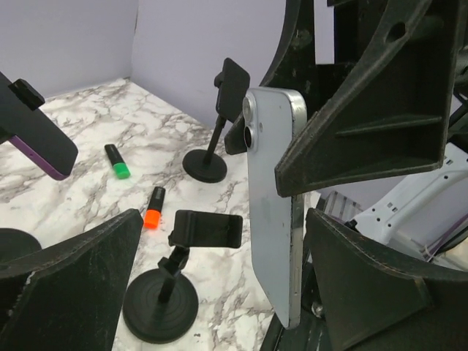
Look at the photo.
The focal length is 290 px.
<question>How distant is the orange highlighter from the gripper fingertips?
a: 26.5 centimetres b: 44.4 centimetres</question>
<answer>b: 44.4 centimetres</answer>
